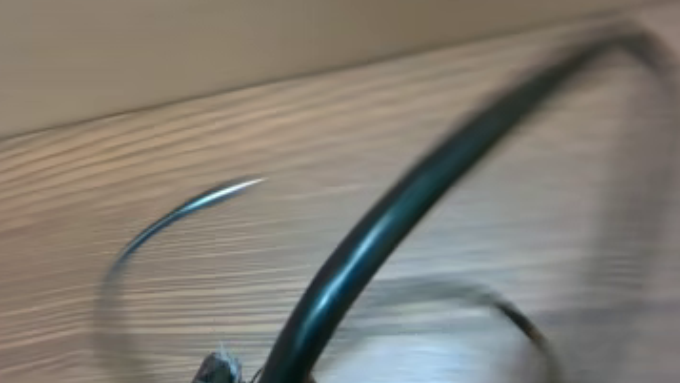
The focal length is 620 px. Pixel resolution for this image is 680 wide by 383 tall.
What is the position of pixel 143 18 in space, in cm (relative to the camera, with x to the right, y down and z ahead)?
(-11.3, -9.9, 34.0)

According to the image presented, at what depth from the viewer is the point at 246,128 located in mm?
410

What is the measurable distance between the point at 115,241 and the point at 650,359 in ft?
1.037

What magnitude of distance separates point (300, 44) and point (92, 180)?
0.176m

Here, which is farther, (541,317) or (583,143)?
(583,143)

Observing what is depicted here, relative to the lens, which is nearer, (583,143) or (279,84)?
(583,143)

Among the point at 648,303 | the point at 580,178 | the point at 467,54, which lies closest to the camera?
the point at 648,303

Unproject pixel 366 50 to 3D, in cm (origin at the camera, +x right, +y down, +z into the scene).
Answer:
(1.6, -9.1, 39.8)

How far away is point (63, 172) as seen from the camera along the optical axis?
428mm

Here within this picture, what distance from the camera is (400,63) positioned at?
0.404 meters

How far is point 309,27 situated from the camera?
367mm

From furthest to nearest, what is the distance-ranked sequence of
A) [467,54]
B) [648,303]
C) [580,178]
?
[467,54] → [580,178] → [648,303]

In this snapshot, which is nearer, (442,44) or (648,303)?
(648,303)

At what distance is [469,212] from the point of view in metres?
0.366

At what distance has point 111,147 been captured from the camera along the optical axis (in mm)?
426

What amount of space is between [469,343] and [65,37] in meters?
0.288

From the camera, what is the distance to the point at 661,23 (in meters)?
0.381

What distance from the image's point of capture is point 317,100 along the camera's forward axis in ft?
1.335

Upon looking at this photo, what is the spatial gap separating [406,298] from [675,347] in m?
0.132

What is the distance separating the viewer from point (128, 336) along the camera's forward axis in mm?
380

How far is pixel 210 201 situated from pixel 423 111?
0.148 m

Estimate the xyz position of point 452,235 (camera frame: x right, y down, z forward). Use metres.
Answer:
(0.063, 0.025, 0.364)

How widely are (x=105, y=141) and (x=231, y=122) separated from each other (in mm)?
97
